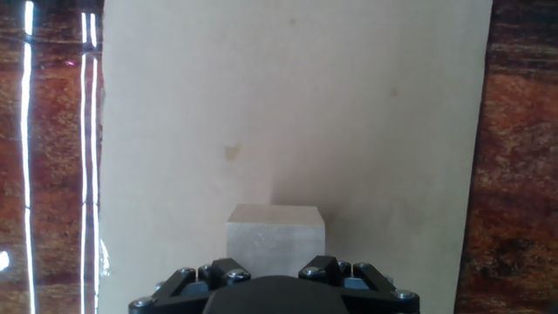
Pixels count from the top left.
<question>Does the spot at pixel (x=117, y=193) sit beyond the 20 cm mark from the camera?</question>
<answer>Yes.</answer>
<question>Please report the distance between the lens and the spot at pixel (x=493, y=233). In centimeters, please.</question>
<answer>31.2 cm.</answer>
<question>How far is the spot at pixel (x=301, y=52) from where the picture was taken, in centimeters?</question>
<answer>29.9 cm.</answer>
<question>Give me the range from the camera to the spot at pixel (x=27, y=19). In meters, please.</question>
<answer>0.311 m.</answer>
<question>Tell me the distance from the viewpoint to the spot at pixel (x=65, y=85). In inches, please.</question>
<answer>12.4 in.</answer>
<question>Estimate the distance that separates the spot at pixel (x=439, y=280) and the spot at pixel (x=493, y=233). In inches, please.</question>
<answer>2.2 in.</answer>
